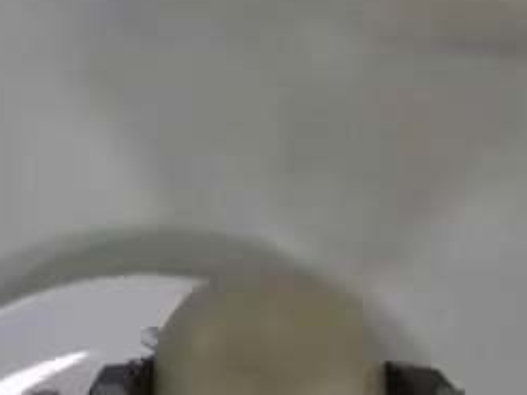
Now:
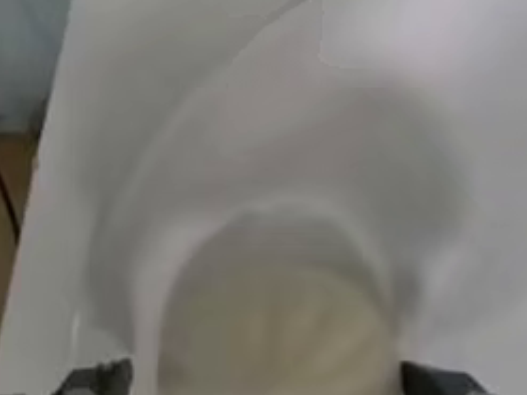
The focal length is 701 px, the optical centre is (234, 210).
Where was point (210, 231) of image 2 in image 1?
out of view
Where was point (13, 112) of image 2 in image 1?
out of view
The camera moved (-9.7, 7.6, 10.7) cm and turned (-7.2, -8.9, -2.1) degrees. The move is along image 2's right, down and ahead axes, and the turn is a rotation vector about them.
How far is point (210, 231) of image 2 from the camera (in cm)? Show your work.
In image 1: out of view, so can't triangulate
Depth ≈ 24.3 cm
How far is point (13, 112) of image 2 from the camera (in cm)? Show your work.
In image 1: out of view, so can't triangulate
Depth ≈ 84.2 cm
